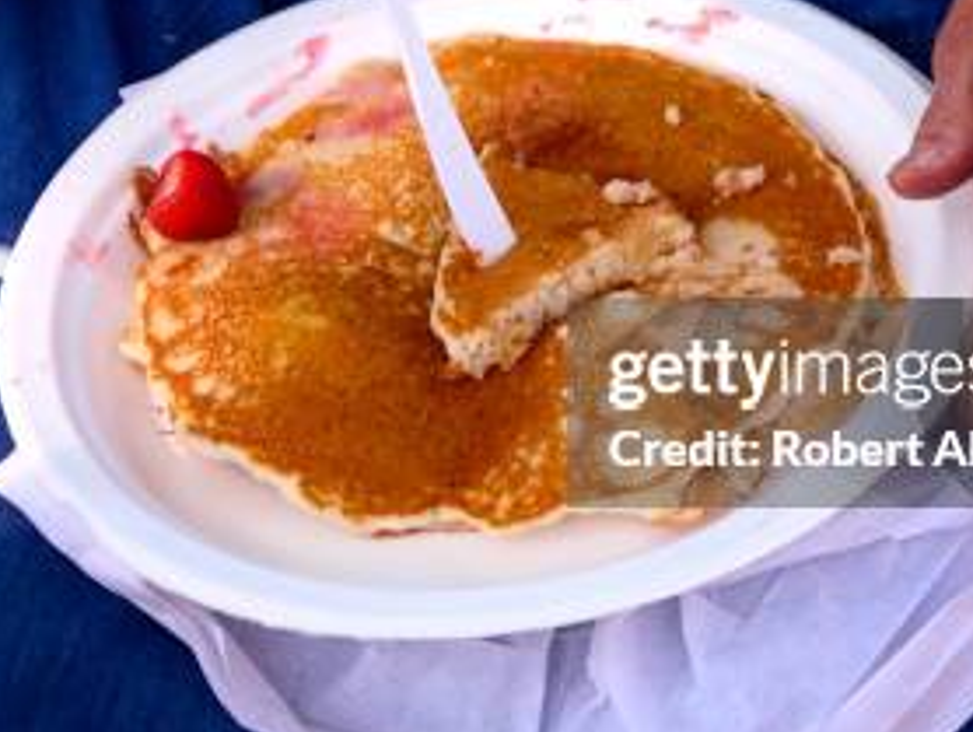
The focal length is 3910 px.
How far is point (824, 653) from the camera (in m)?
0.986
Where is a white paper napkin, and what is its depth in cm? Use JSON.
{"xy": [638, 695], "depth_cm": 98.6}
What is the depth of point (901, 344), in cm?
101.1
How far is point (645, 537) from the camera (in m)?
0.980
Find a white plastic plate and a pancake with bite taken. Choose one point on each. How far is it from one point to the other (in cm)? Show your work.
White plastic plate: at (313, 551), depth ~ 99.2 cm
Pancake with bite taken: at (442, 330), depth ~ 101.6 cm
Gap in the image plane ~ 6.3 cm
Depth gap = 101.6 - 99.2 = 2.4 cm
Total distance = sqrt(gap in the image plane**2 + depth gap**2) = sqrt(6.3**2 + 2.4**2) = 6.7 cm
